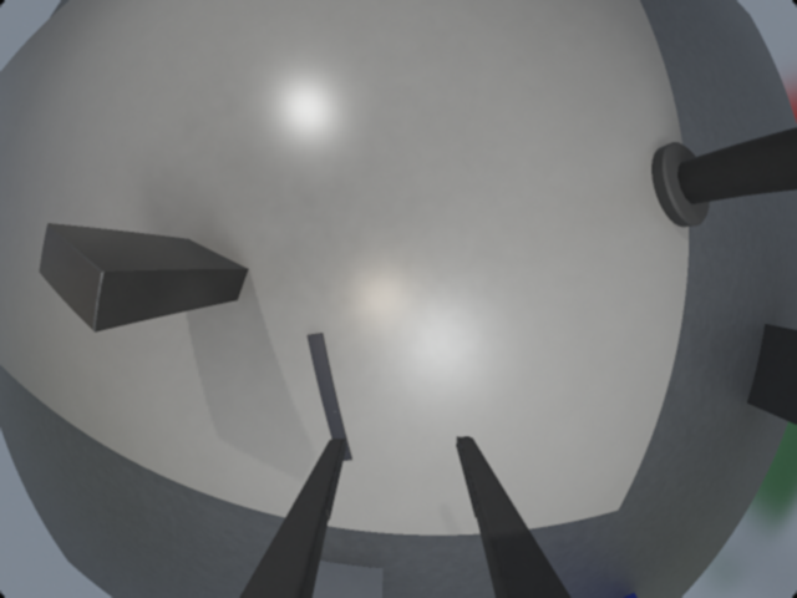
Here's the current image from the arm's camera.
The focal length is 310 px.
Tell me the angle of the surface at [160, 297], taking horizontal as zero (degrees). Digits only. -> 90
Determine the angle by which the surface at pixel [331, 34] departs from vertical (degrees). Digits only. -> 90
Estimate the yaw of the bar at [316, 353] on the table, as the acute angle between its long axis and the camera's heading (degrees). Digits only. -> 4
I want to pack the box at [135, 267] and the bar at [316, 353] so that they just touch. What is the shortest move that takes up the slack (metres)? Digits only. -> 0.065
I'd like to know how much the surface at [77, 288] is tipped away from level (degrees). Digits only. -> 0
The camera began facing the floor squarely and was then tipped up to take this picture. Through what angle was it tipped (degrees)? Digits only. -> 5
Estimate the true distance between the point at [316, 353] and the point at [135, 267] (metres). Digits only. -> 0.146
